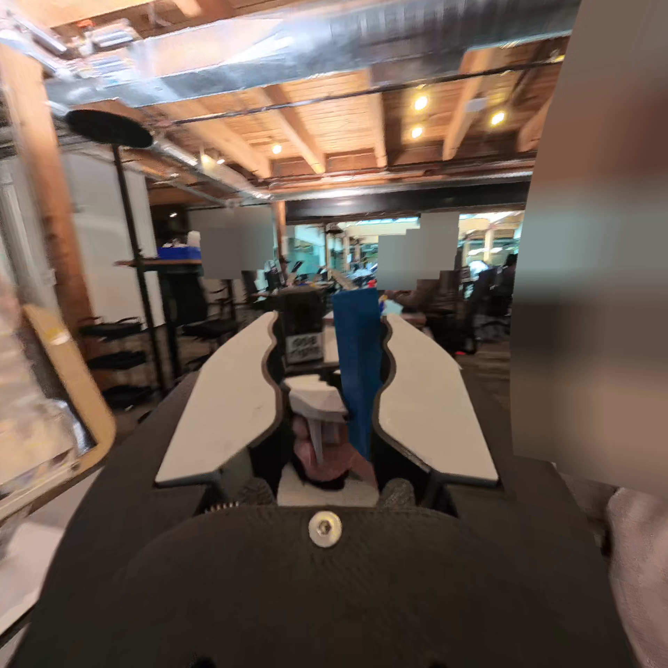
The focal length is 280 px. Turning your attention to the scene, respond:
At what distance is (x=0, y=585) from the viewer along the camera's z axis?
13.39 inches

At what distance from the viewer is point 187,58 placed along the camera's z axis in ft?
6.983

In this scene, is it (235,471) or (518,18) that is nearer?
(235,471)

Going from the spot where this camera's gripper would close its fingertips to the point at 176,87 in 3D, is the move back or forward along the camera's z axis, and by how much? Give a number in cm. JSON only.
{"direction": "forward", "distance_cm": 219.0}

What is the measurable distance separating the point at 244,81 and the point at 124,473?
3116 millimetres

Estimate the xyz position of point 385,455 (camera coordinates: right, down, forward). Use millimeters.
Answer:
(13, 31, 71)

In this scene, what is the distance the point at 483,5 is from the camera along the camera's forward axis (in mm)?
1697

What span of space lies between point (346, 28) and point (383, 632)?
274.7 cm

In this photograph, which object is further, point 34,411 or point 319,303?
point 34,411

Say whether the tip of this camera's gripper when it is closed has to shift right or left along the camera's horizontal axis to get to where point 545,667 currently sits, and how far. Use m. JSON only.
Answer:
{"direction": "right", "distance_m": 0.029}

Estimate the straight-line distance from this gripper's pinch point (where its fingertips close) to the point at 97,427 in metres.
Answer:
0.444

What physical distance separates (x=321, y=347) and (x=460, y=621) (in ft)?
0.864

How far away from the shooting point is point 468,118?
150.96 inches

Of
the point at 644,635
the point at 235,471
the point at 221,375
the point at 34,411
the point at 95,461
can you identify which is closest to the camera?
the point at 235,471

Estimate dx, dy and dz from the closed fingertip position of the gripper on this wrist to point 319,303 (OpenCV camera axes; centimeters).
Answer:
(-1.3, -2.3, 14.2)

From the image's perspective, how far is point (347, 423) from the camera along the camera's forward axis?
0.536 ft

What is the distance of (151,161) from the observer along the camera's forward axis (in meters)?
4.608

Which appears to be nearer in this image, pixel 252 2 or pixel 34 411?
pixel 34 411

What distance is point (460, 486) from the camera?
61 mm

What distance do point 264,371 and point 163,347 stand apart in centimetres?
478.8

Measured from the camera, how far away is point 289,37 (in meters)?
1.923

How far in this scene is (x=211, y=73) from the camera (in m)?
2.176

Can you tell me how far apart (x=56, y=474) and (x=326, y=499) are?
1.186 ft

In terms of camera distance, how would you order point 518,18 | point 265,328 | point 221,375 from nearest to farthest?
1. point 221,375
2. point 265,328
3. point 518,18

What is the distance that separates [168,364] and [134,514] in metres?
3.880

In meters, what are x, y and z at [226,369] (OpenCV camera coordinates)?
(-0.035, 0.011, 0.091)

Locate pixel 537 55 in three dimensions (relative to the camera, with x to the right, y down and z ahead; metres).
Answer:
(2.334, -3.197, 3.217)
